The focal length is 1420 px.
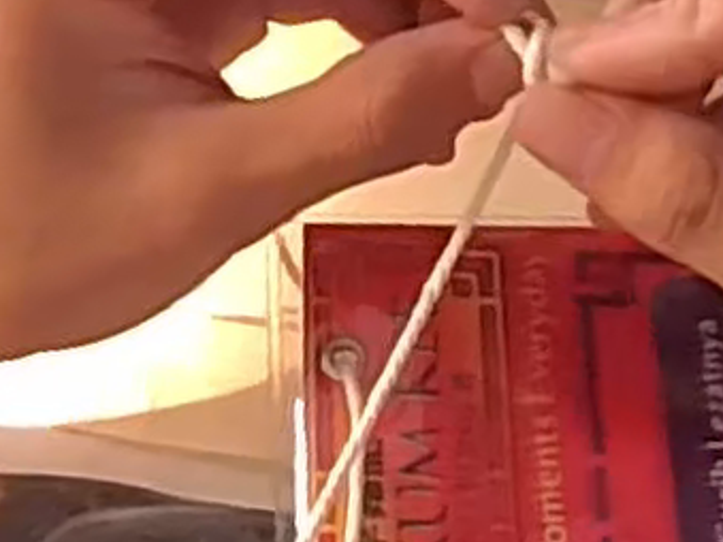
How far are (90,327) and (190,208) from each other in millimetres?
34

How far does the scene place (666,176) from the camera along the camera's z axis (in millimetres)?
204

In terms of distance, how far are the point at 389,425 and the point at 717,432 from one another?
0.059 meters

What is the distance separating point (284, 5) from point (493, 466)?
0.294 feet

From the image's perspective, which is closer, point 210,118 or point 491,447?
point 210,118

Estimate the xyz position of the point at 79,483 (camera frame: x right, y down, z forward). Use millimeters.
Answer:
(-60, 46, 308)

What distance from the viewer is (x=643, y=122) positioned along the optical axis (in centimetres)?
20.6

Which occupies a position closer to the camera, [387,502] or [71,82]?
[71,82]

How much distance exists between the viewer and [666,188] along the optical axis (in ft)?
0.671

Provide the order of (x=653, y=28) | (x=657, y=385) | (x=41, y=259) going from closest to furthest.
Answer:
(x=653, y=28) → (x=41, y=259) → (x=657, y=385)

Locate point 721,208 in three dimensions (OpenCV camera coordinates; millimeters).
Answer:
(52, -9, 201)

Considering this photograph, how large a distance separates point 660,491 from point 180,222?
0.095 metres

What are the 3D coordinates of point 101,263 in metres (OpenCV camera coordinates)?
(-0.041, -0.001, 0.228)

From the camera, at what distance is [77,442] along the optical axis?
1.012ft

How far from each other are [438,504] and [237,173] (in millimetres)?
67

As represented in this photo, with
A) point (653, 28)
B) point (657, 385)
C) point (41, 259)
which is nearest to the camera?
point (653, 28)

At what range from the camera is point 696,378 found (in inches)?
9.95

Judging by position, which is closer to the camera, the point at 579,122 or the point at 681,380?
the point at 579,122

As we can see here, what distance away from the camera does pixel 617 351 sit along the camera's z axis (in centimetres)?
25.4

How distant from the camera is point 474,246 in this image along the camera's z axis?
0.846ft

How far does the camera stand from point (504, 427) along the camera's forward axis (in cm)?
24.6

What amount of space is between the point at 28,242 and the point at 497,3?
82mm

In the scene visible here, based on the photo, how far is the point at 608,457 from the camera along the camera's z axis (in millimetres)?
246
